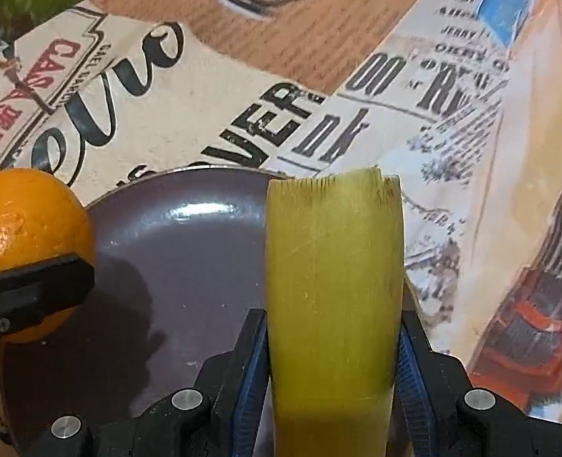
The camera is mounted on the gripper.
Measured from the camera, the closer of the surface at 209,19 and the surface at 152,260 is the surface at 152,260.
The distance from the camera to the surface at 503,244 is nineteen centimetres.
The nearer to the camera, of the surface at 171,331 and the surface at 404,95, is the surface at 171,331.
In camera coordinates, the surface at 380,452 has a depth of ten centimetres.
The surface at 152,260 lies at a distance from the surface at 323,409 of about thirteen centimetres.
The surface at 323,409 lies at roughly ten centimetres from the camera.
